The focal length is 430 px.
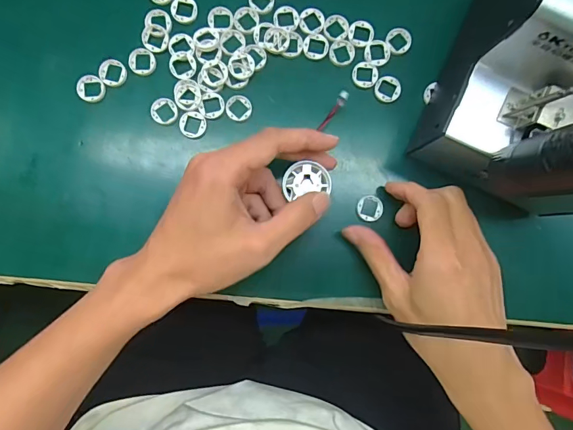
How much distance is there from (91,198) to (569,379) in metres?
1.009

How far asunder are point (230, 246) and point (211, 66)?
16.4cm

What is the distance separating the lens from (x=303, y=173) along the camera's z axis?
12.77 inches

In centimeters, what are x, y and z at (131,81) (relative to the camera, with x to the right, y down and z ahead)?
(-13.0, -11.2, 35.8)

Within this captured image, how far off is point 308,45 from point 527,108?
0.181 metres

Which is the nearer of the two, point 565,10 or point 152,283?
point 565,10

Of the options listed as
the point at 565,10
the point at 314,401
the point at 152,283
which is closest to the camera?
the point at 565,10

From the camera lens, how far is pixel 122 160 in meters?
0.358

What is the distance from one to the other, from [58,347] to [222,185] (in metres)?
0.157

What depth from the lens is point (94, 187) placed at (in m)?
0.358

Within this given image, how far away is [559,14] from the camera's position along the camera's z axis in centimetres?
22.5

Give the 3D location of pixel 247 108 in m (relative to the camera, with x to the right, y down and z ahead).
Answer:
(-0.033, -0.090, 0.361)

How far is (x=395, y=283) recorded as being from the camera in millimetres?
318

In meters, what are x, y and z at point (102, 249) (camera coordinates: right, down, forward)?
(-0.154, 0.029, 0.358)

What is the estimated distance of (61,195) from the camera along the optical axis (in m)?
0.357

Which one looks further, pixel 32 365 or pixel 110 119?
pixel 110 119

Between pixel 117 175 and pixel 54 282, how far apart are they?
10.1 centimetres

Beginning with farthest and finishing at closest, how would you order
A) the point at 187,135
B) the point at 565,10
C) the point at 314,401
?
the point at 314,401 → the point at 187,135 → the point at 565,10

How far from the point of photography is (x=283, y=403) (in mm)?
425

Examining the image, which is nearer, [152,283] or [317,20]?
[152,283]

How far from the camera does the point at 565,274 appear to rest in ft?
1.295

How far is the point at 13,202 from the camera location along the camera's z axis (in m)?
0.352

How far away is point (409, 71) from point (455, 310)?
0.667ft
